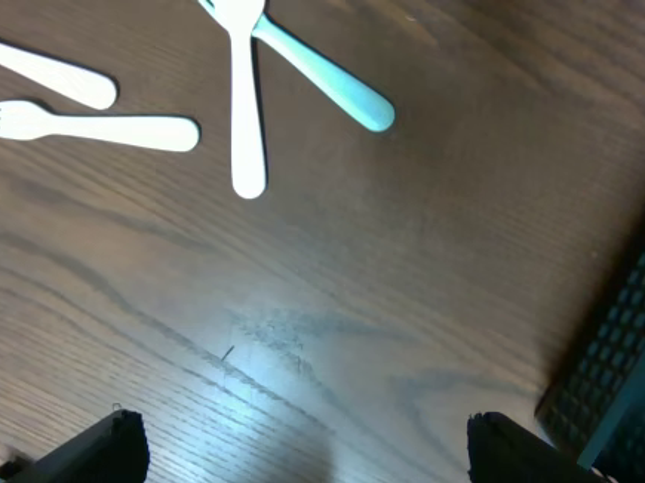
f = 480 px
Would a leftward sideways sweep of the gripper, in the camera's view, be the direction that could clip the white handle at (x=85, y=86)?
(1) yes
(2) no

(1)

If you faced the camera, which of your ears, right or left, would be nearer to the white handle?
(1) right
(2) left

(1)

